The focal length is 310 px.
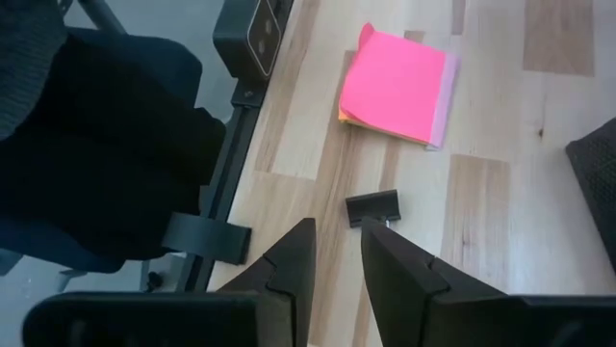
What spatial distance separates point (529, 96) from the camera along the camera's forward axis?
219 millimetres

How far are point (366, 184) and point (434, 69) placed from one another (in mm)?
100

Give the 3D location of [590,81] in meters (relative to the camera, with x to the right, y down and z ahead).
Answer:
(0.198, -0.067, 0.217)

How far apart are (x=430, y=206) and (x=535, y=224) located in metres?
0.063

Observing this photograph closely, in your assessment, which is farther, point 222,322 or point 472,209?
point 472,209

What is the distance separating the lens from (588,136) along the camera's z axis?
0.184m

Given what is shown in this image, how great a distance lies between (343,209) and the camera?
0.688ft

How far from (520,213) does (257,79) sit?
0.202 m

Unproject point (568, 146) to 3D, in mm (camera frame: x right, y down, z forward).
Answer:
(168, -19, 200)

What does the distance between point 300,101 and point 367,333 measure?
166 millimetres

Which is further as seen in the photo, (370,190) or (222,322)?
(370,190)

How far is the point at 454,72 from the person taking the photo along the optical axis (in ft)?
0.754

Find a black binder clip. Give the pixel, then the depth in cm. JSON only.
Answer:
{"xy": [372, 206], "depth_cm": 19.9}

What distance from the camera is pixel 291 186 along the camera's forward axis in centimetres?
21.9

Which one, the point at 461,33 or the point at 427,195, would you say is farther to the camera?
the point at 461,33

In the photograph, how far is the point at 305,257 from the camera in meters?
0.074

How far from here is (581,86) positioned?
217 millimetres

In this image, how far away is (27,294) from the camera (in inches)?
39.80
